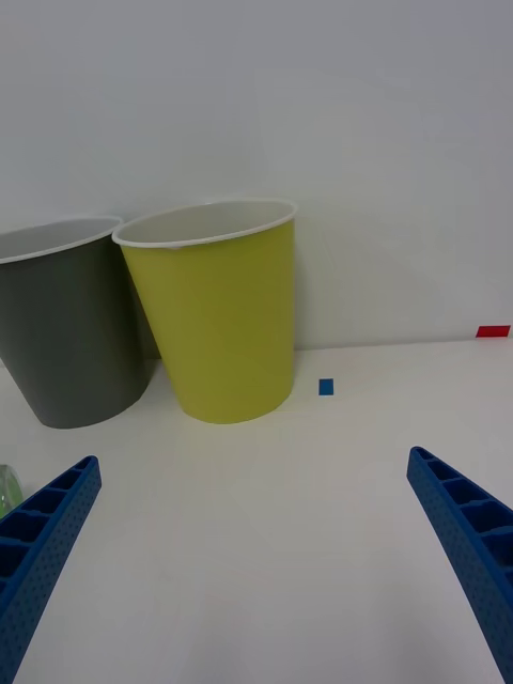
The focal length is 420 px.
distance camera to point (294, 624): 295 millimeters
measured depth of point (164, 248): 403 millimeters
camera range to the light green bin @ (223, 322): 443 millimeters
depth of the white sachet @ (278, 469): white sachet not visible
